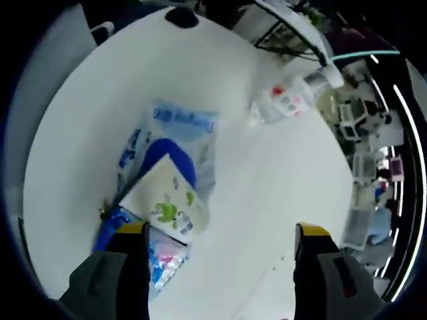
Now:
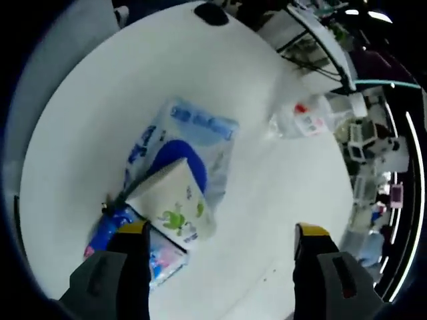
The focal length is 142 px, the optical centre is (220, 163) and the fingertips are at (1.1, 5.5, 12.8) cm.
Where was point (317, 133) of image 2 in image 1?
[297, 111]
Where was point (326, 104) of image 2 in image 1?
[301, 81]
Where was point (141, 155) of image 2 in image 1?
[131, 158]
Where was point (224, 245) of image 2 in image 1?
[224, 236]
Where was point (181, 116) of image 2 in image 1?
[163, 116]
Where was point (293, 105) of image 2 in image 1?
[270, 89]
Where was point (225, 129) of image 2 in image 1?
[206, 122]
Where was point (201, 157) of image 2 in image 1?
[187, 152]
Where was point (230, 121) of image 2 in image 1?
[210, 113]
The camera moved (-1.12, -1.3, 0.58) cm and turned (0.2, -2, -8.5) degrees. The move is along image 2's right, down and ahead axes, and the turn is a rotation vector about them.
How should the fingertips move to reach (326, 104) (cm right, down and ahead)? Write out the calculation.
Match in image 1: (301, 81)
Lens distortion: noticeable, but triangulation still works here
With the camera's turn undone = (301, 81) rotated by (-0.2, 2, 8.5) degrees = (319, 93)
Shift in y = 93 − 104 = -11 px
Pixels from centre = 93 − 163 = -70 px
Depth = (focal length × move down − pixels from centre × move ahead) ÷ shift = (142 × (-1.3) − (-70) × 0.58) ÷ (-11) = (-184.6 − (-40.6)) ÷ (-11) = -144 ÷ (-11) = 13.1 cm
Right of the camera ≈ 13.5 cm
Down from the camera ≈ -7.5 cm
From the fingertips = (right, down, depth) − fingertips = (13.5, -7.5, 13.1) − (1.1, 5.5, 12.8) = (12.4, -13.0, 0.3) cm
Would the fingertips close on that exact spot? no
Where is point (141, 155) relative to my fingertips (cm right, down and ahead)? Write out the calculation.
Match in image 1: (131, 158)
Lens distortion: too large to triangulate
Depth ≈ 15.9 cm
Right of the camera ≈ -9.9 cm
Down from the camera ≈ -1.0 cm
From the fingertips = (right, down, depth) − fingertips = (-9.9, -1.0, 15.9) − (1.1, 5.5, 12.8) = (-11.0, -6.5, 3.1) cm
Would the fingertips close on that exact spot? no
